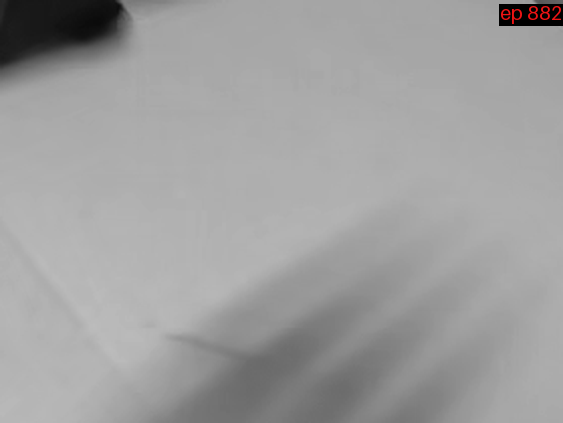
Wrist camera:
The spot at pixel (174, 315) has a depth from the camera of 0.32 m.
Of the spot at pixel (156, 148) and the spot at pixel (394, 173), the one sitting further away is the spot at pixel (394, 173).
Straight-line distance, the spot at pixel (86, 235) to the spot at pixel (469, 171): 0.24 m.
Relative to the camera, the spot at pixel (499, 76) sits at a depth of 0.56 m.
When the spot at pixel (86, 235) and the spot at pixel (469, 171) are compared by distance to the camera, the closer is the spot at pixel (86, 235).
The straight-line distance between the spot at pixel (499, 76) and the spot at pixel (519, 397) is 0.28 m.
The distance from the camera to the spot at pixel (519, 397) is 0.36 m.
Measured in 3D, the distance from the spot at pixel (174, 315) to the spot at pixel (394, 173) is 0.17 m.
